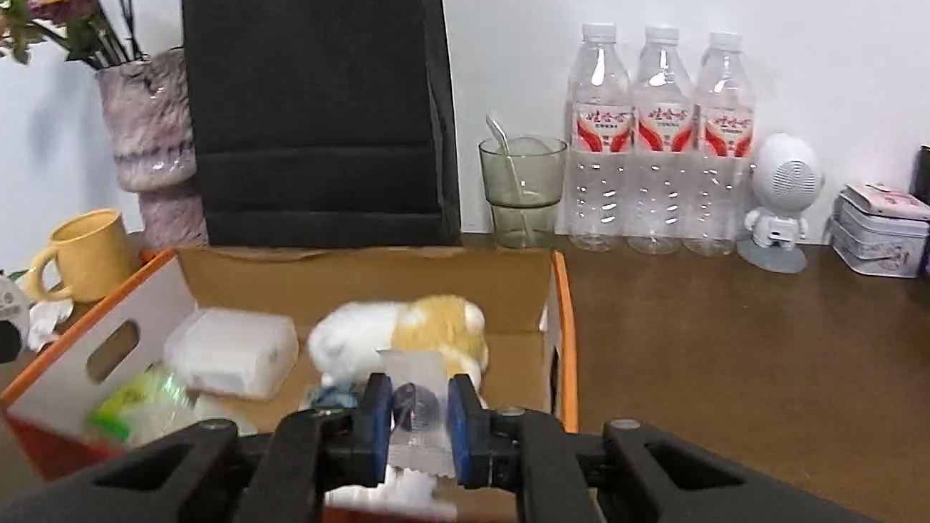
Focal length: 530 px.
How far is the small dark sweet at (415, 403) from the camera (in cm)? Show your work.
Actual size ≈ 1.1 cm
Edges: (415, 385), (415, 431)
Size in the image = 431 − 385 = 46 px
Distance = focal length × actual size ÷ size in the image = 530 × 1.1 ÷ 46 = 12.7 cm
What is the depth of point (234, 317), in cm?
38.0
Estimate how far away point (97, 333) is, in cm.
34.1
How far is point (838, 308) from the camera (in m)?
0.382
